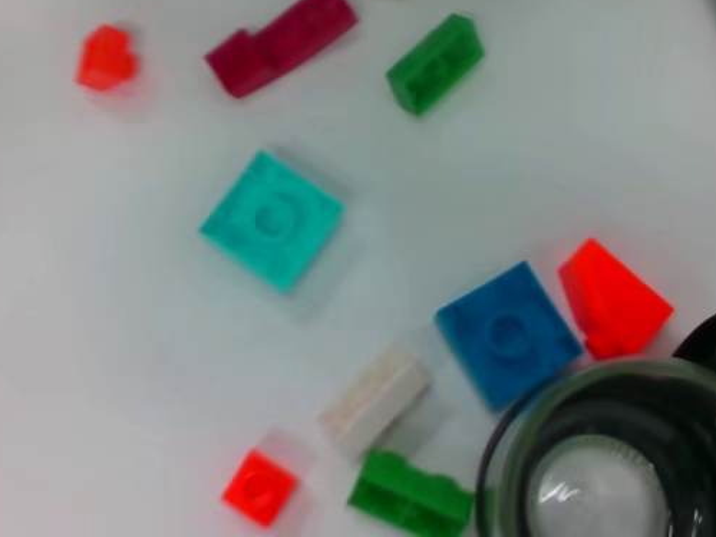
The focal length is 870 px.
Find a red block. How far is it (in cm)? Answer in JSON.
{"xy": [620, 313], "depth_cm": 25.9}
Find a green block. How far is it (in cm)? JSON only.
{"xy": [422, 78], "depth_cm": 28.2}
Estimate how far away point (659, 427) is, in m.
0.238
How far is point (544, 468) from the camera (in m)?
0.246
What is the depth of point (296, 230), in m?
0.268
